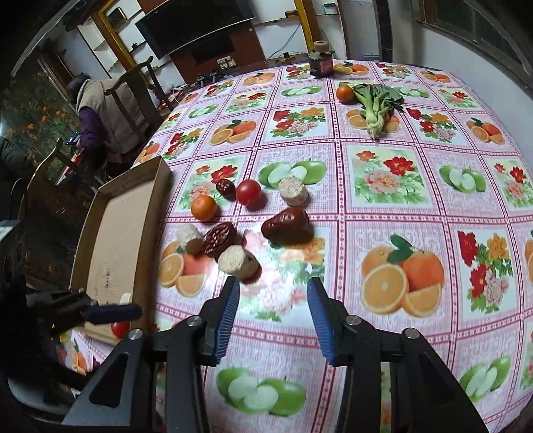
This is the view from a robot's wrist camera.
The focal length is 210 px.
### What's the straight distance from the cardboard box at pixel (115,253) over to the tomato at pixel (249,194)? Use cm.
Approximately 25.7 cm.

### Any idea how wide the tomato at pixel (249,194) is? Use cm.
Approximately 3.0 cm.

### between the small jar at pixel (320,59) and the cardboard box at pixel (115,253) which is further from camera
The small jar.

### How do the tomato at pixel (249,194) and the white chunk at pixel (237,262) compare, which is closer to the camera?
The white chunk.

